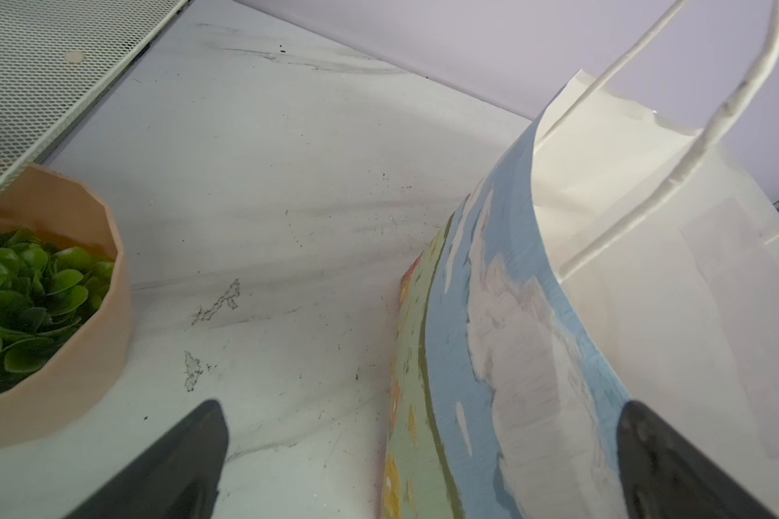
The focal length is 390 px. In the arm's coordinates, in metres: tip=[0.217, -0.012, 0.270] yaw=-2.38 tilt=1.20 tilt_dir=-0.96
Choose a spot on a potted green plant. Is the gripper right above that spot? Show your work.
Potted green plant: at (0, 327)
Going straight down, the gripper lands at: (295, 509)
Error right in the image ~ -0.160 m
Error up in the image ~ 0.052 m
Image right, in the arm's axes = (cos(yaw), sin(yaw)) = (cos(-2.38), sin(-2.38)) = (-0.724, -0.690)
Image up, in the arm's axes = (-sin(yaw), cos(yaw)) = (0.690, -0.724)
Move = error right * image right + error up * image up = -0.160 * (-0.724, -0.690) + 0.052 * (0.690, -0.724) = (0.152, 0.073) m
Target = tip + move = (0.217, -0.012) + (0.152, 0.073) = (0.369, 0.061) m
Length of the move = sqrt(0.152**2 + 0.073**2) = 0.169 m
Lined up (within 0.02 m)? 0.169 >= 0.02, so no
